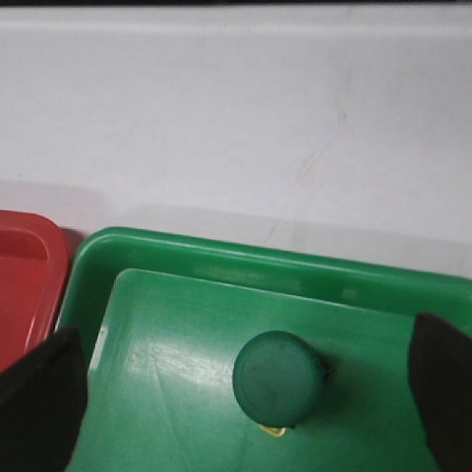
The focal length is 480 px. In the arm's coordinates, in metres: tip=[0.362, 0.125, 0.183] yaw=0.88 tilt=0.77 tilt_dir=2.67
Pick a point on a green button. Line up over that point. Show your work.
Green button: pixel (278, 376)
Going straight down, the gripper lands at: (299, 384)
Offset right in the picture ~ -0.008 m
Offset up in the picture ~ 0.004 m
Picture right, in the arm's axes = (cos(yaw), sin(yaw)) = (cos(0.88), sin(0.88)) = (0.637, 0.771)
Picture up, in the arm's axes = (-sin(yaw), cos(yaw)) = (-0.771, 0.637)
Move = offset right * picture right + offset up * picture up = -0.008 * (0.637, 0.771) + 0.004 * (-0.771, 0.637) = (-0.008, -0.004) m
New position = tip + move = (0.362, 0.125) + (-0.008, -0.004) = (0.354, 0.121) m
Distance to move = sqrt((-0.008)**2 + (-0.004)**2) = 0.009 m
Lined up before moving (within 0.02 m)? 0.009 < 0.02, so yes
